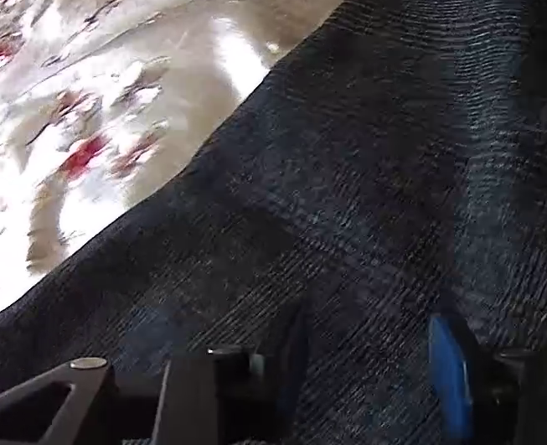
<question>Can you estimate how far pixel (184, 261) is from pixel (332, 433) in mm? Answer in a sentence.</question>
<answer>That's roughly 97mm.</answer>
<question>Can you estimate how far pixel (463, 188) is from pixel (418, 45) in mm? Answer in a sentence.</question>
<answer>That's roughly 84mm.</answer>
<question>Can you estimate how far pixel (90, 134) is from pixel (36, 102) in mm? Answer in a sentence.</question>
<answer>That's roughly 108mm.</answer>
